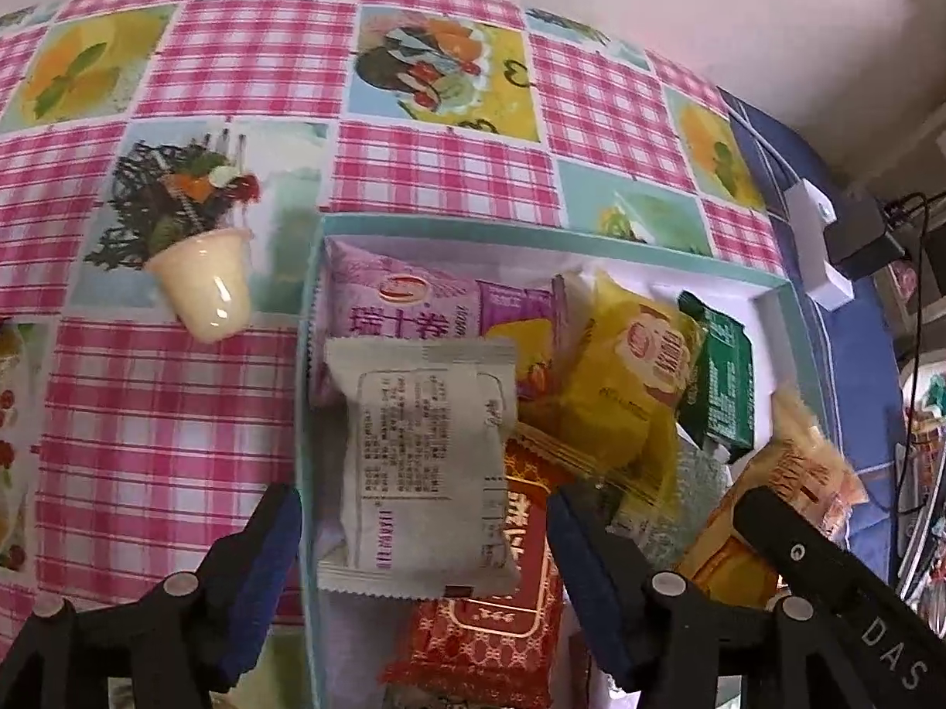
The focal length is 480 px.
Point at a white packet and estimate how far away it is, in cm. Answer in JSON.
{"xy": [423, 458], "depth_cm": 14.2}
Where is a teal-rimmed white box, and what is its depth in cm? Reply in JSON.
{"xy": [578, 243], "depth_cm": 20.4}
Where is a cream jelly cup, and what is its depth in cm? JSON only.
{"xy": [206, 291], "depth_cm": 15.8}
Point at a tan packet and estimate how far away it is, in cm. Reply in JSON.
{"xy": [787, 481], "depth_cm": 12.5}
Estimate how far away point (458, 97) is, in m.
0.248
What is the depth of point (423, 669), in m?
0.128
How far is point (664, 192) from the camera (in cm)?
26.7
